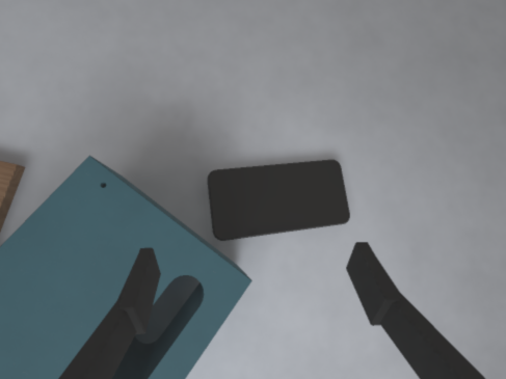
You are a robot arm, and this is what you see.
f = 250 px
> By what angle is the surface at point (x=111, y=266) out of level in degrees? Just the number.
0
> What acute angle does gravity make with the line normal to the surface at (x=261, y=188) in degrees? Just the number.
0
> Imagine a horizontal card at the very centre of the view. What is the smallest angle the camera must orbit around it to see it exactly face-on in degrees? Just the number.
14
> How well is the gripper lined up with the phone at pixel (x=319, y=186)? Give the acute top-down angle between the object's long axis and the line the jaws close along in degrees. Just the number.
6
